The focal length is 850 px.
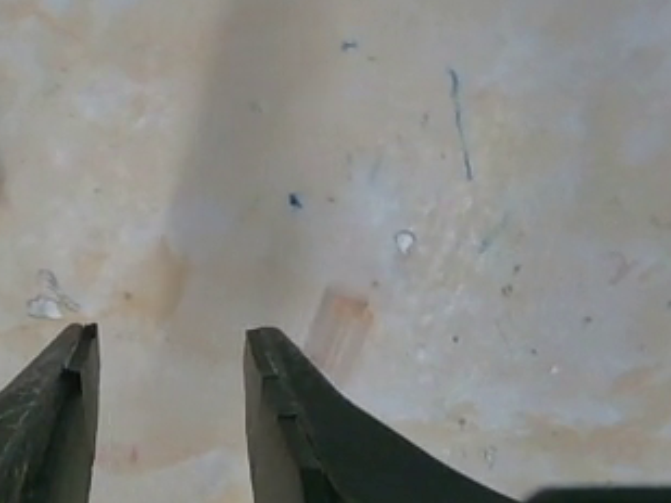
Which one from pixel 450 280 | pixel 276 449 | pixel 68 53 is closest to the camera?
pixel 276 449

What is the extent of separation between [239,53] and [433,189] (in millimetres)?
52

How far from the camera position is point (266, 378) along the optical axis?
11.9 cm

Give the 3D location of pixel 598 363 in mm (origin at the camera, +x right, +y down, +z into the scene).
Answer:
(58, 25, 205)

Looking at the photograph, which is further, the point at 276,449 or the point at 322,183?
the point at 322,183

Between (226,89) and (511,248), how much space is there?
0.072 metres

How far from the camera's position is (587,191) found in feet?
0.638

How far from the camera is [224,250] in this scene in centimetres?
19.2

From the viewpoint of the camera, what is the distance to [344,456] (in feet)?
0.298

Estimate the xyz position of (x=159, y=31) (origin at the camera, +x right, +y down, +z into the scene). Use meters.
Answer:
(-0.038, -0.047, 0.178)

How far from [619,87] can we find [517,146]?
24 mm

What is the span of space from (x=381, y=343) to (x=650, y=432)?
0.216 feet

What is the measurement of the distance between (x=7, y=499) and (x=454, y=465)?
15.0cm

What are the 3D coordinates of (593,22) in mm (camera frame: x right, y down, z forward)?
(53, -48, 185)

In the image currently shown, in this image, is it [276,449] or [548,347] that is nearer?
[276,449]

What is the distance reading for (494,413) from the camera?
20.7cm

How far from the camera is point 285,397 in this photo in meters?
0.109

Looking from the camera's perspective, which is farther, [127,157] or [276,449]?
[127,157]

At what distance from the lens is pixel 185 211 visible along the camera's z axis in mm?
189

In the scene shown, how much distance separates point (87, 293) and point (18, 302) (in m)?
0.017

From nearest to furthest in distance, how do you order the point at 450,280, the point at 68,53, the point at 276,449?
the point at 276,449 → the point at 68,53 → the point at 450,280

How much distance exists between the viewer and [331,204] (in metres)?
0.191

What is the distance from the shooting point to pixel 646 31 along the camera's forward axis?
0.186 m
